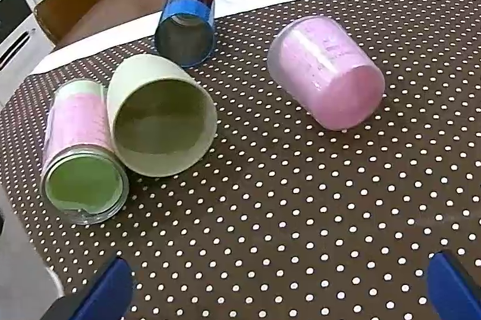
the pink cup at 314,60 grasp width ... 5.8cm.
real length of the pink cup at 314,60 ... 8.9cm.
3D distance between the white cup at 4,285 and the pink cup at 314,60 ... 22.5cm.
